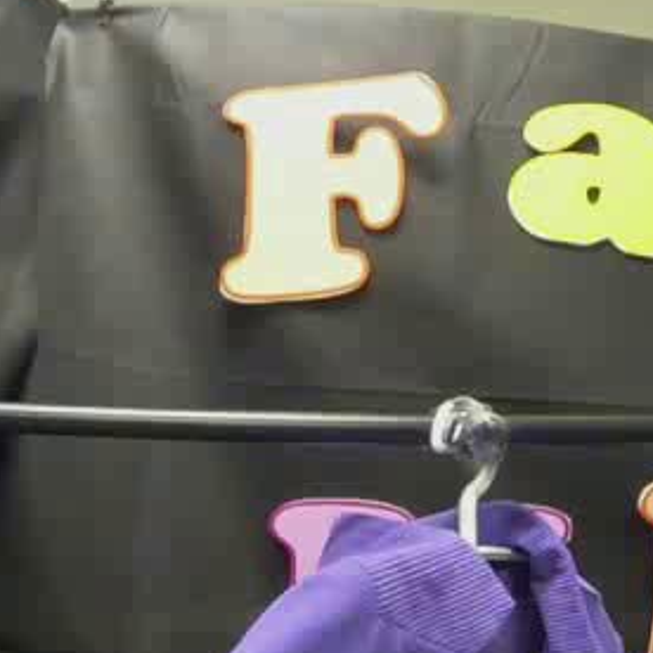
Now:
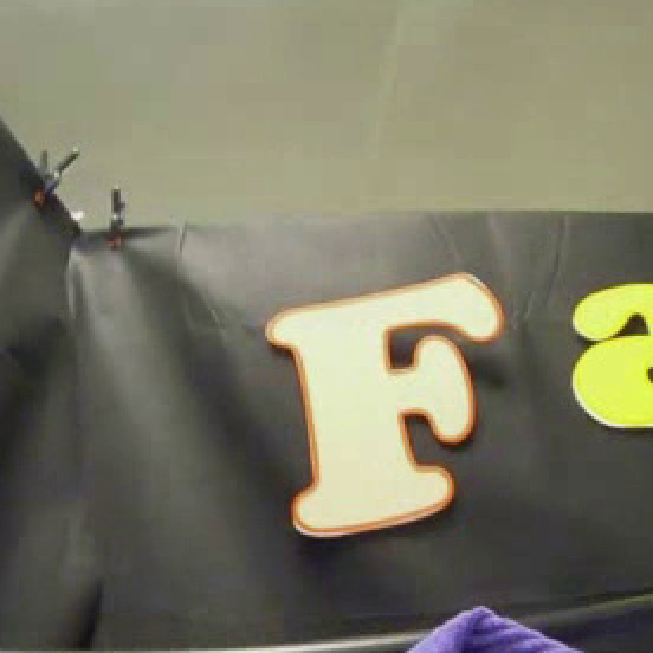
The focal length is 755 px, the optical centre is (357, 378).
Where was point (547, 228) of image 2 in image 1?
[524, 38]
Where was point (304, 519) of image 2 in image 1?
[228, 284]
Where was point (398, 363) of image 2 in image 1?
[339, 148]
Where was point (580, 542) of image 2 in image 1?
[481, 343]
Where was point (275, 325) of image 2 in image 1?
[232, 103]
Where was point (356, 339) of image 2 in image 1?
[304, 122]
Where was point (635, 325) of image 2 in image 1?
[587, 143]
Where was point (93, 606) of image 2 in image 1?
[28, 351]
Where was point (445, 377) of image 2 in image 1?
[381, 166]
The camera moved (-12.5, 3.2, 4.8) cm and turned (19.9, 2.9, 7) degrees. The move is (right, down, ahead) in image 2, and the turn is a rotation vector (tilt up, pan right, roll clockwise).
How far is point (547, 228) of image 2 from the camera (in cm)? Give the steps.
Same point in image 1: (524, 38)
Lens distortion: too large to triangulate
Depth ≈ 98.6 cm
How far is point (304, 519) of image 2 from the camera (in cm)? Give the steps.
Same point in image 1: (228, 284)
Lens distortion: too large to triangulate
Depth ≈ 71.9 cm
